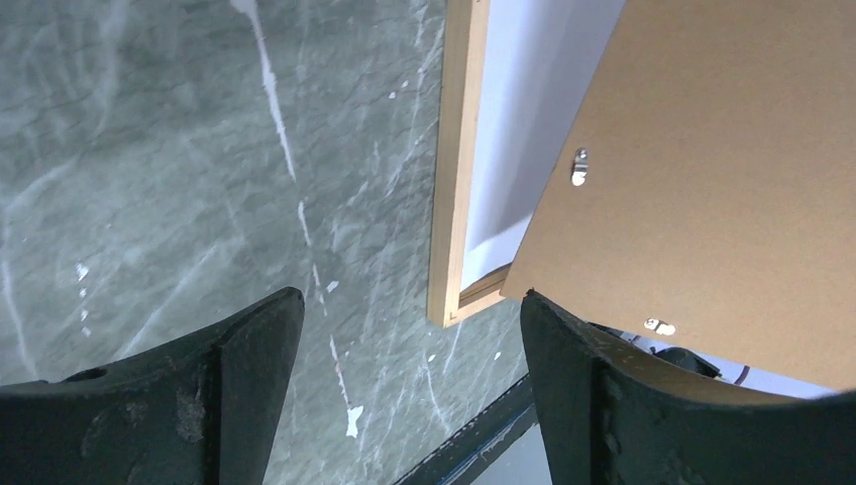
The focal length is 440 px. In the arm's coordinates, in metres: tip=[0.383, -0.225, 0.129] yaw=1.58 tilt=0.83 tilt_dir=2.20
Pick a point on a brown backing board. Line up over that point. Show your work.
Brown backing board: at (700, 237)
Going straight down, the gripper lands at: (269, 204)
Gap right in the picture ≈ 0.220 m
Gap up in the picture ≈ -0.034 m
Picture right, in the arm's axes = (cos(yaw), sin(yaw)) = (cos(1.58), sin(1.58)) = (-0.009, 1.000)
Picture up, in the arm's axes = (-sin(yaw), cos(yaw)) = (-1.000, -0.009)
Move = gap right * picture right + gap up * picture up = 0.220 * (-0.009, 1.000) + (-0.034) * (-1.000, -0.009) = (0.032, 0.220) m
New position = tip + move = (0.383, -0.225) + (0.032, 0.220) = (0.415, -0.005) m
Length of the move = sqrt(0.032^2 + 0.220^2) = 0.222 m
Already lined up (within 0.02 m)? 0.222 >= 0.02, so no
